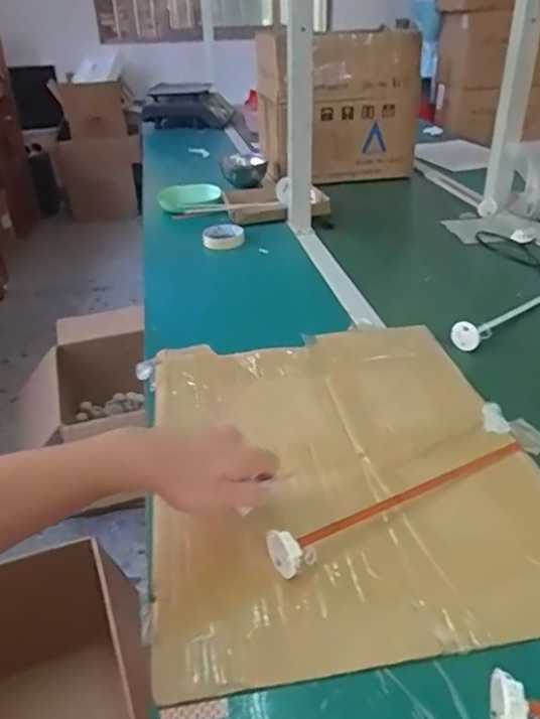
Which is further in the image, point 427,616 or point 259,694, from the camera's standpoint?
point 427,616

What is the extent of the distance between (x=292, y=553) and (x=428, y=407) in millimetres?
271

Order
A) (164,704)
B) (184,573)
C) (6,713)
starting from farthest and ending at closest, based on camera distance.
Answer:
(6,713) → (184,573) → (164,704)

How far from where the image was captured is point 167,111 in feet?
8.08

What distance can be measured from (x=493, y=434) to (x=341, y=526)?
217 millimetres

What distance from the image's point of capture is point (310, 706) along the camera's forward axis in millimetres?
384

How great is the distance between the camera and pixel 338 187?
154.7cm

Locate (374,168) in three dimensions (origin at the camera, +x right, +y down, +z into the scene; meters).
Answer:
(0.286, -0.524, 1.576)

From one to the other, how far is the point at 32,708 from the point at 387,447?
0.94 meters

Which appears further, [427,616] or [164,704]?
[427,616]

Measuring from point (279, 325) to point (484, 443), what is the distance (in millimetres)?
583

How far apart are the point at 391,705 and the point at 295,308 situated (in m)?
0.81

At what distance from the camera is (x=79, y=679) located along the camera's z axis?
1.11 metres

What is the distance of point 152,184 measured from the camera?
1813mm

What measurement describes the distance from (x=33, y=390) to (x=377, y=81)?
1.35m

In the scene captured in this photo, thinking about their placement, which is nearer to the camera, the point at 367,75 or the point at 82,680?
the point at 82,680

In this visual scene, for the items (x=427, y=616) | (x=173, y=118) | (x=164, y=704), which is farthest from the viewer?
(x=173, y=118)

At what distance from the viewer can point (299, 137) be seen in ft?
3.72

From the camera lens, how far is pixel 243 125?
8.509ft

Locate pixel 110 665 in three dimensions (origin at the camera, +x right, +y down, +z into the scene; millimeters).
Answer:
(-311, 596, 1118)

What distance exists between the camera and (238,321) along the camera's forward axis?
44.43 inches

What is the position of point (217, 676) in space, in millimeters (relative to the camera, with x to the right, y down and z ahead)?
(-37, 222, 402)

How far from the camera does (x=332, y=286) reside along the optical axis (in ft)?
3.52
